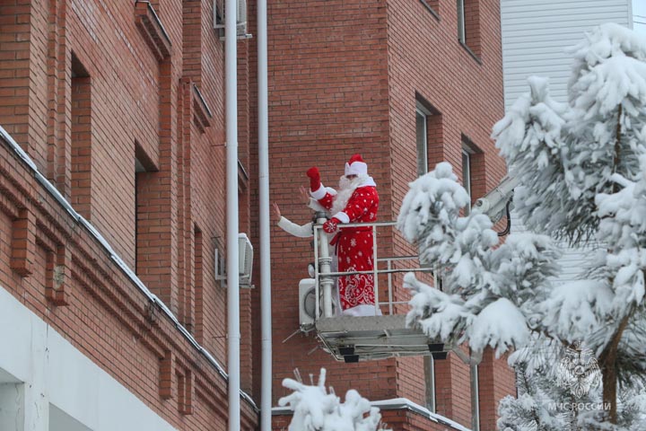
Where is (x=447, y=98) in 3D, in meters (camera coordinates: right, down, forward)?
(1.82, -1.72, 24.12)

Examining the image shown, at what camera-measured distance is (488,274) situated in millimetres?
7176

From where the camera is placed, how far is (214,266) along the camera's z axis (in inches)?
732

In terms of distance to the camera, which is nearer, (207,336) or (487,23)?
(207,336)

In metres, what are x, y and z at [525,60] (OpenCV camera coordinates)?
(3.56, -2.72, 28.95)

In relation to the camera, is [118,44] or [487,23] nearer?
[118,44]

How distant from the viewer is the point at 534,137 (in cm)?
712

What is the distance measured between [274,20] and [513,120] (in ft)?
49.0

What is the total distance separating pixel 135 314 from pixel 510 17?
16.8 meters

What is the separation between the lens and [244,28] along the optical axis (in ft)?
65.4

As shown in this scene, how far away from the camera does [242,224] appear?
21016 mm

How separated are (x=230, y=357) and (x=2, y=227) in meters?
7.40

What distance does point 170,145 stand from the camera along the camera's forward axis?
16.5 meters

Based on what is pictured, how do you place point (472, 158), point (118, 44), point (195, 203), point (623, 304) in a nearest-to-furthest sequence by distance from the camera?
point (623, 304), point (118, 44), point (195, 203), point (472, 158)

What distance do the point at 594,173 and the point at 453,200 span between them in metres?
0.62

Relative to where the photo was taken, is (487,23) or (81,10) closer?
(81,10)

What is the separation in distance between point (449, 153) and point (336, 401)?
55.3ft

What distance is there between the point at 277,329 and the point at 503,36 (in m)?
10.1

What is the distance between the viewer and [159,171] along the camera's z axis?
1634cm

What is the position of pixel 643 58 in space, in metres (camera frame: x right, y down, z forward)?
(1.39, -0.68, 7.14)

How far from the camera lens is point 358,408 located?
7.37 meters

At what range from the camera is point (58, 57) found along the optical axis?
12289mm

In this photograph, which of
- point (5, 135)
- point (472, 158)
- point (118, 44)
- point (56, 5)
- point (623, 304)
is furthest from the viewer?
point (472, 158)
